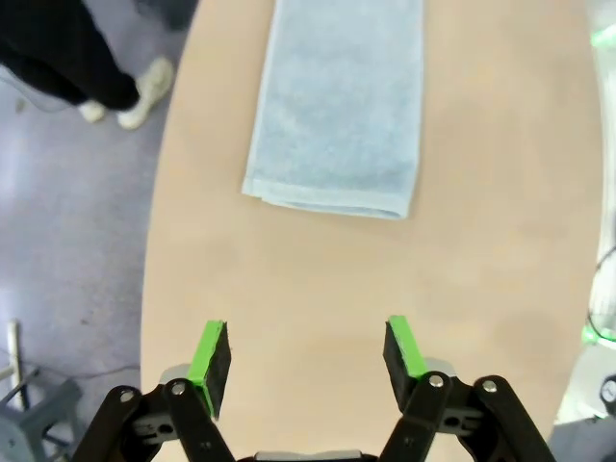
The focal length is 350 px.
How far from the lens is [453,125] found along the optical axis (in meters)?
0.37

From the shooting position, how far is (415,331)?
376mm

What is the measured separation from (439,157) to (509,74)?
0.543 feet

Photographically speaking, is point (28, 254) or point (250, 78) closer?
point (250, 78)

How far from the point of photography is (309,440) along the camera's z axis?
14.91 inches

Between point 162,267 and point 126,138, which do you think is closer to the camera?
point 162,267

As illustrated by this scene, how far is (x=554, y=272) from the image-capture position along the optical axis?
1.235 feet

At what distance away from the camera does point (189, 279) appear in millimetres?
372

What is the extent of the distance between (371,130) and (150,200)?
43.30 inches

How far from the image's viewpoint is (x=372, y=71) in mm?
360

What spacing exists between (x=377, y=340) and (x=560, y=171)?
1.075 ft

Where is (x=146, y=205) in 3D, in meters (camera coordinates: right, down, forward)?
(-0.611, -0.128, 1.241)

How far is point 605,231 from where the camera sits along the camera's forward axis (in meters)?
0.51

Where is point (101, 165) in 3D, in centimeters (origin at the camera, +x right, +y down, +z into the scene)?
(-82.9, -29.9, 122.6)

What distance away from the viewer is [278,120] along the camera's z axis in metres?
0.36

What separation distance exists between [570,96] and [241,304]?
0.53 metres

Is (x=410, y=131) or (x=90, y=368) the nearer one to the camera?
(x=410, y=131)
